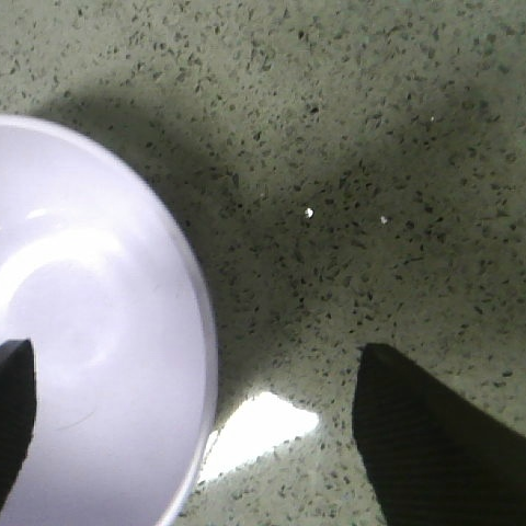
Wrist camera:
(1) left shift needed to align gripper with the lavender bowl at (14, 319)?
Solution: yes
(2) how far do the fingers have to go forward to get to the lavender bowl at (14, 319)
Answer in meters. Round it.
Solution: 0.08
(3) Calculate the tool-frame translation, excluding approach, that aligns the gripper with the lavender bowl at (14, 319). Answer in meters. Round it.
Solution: left 0.07, down 0.03
